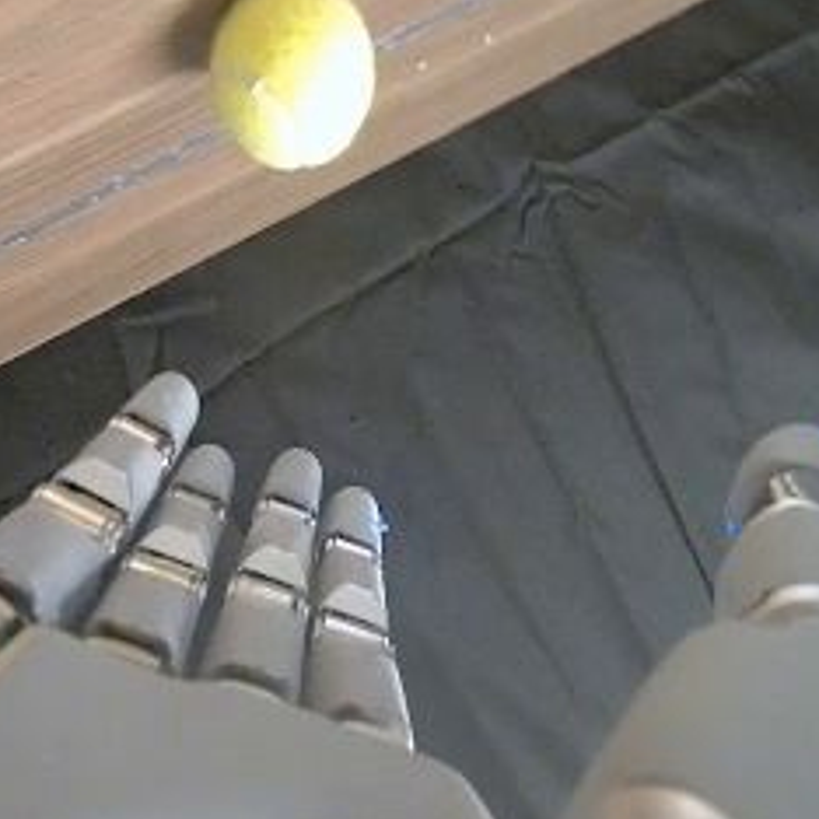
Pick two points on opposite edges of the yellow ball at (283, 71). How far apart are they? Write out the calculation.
True size: about 6.2 cm
Edges: (211, 71), (372, 71)
Size in pixels = 372 - 211 = 161 px
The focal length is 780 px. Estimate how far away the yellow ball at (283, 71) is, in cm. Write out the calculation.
Depth = focal length * true size / size in pixels = 780 * 6.2 / 161 = 30.0 cm
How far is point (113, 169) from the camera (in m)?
0.394
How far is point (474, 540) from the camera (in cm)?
72.3
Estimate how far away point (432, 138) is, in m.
0.655
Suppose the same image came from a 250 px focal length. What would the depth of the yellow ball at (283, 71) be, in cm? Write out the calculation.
Depth = focal length * true size / size in pixels = 250 * 6.2 / 161 = 9.6 cm
